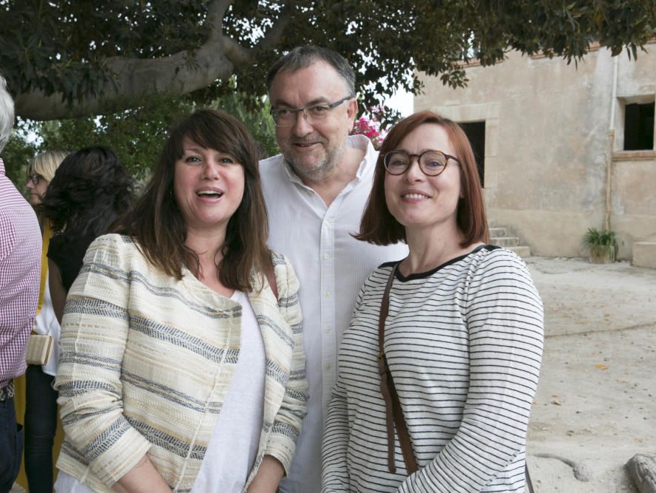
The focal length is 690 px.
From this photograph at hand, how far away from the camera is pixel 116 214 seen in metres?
3.52

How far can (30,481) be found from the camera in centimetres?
348

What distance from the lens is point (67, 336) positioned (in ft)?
6.14

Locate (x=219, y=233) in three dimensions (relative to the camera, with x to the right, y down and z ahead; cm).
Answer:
(-34, -4, 219)

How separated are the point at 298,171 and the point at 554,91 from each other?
14655 mm

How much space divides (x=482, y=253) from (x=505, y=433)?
1.53 feet

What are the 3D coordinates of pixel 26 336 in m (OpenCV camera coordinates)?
(-1.06, 0.32, 2.42)

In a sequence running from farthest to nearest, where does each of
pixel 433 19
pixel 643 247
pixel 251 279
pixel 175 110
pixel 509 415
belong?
pixel 643 247
pixel 433 19
pixel 175 110
pixel 251 279
pixel 509 415

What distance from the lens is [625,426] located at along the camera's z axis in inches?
213

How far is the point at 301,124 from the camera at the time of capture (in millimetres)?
2516

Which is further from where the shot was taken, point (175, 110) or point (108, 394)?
point (175, 110)

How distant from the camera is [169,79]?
637 cm

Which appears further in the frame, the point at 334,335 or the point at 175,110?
the point at 175,110

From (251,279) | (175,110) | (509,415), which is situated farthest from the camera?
(175,110)

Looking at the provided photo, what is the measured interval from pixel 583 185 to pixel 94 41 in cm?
1173

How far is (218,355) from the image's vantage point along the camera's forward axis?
196 centimetres

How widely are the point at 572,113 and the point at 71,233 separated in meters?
14.4

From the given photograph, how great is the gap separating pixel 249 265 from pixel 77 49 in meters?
5.55

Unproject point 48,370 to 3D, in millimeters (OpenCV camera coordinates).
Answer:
(-1340, 594, 3292)

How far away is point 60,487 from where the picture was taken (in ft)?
6.39

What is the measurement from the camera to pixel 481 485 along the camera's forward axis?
1.63 meters

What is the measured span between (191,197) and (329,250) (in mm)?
596

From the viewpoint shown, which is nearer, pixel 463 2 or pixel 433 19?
pixel 463 2
